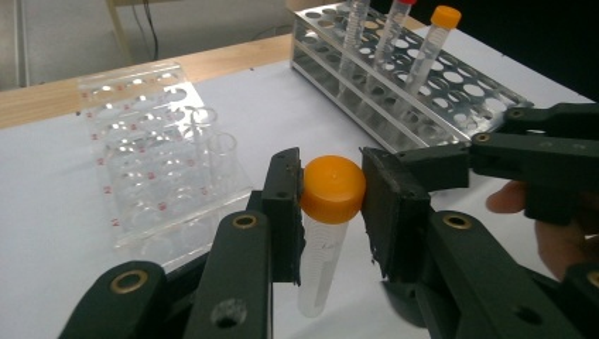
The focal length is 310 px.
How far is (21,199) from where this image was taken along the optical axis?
24.2 cm

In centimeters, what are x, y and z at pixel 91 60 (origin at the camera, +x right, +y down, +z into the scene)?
(-108.3, -57.1, 158.1)

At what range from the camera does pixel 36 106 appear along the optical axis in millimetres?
343

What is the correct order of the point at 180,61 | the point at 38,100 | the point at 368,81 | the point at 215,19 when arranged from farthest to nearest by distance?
the point at 215,19 > the point at 180,61 > the point at 38,100 > the point at 368,81

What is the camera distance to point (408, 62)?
30.1 cm

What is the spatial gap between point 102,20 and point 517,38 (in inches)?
84.98

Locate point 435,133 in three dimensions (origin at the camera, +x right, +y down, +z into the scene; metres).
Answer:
(0.117, -0.031, 0.262)

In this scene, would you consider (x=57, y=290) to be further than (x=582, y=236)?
Yes

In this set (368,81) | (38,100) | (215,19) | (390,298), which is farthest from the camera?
(215,19)

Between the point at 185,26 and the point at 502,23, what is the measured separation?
67.75 inches

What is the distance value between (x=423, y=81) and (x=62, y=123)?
1.147 feet

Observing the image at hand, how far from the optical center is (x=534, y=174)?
0.419 ft

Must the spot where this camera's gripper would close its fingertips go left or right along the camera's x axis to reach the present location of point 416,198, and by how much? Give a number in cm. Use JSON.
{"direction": "right", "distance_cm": 1.8}

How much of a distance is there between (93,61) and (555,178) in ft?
6.373

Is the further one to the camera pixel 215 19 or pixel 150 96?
pixel 215 19

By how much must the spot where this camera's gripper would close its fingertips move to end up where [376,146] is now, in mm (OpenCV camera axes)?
(72, -27, 215)

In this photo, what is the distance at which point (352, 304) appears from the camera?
0.215m

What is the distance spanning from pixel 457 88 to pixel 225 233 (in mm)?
277

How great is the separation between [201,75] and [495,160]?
37.3 cm

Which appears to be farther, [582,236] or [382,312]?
[382,312]

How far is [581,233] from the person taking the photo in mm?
141

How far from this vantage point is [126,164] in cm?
18.8

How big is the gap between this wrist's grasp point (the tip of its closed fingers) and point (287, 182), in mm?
31

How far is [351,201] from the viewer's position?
9.5 cm

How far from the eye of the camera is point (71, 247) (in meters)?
0.221

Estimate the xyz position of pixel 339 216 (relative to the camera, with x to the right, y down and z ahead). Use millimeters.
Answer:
(13, 15, 97)

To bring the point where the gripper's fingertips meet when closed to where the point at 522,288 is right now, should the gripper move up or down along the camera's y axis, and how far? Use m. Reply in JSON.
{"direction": "down", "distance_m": 0.017}
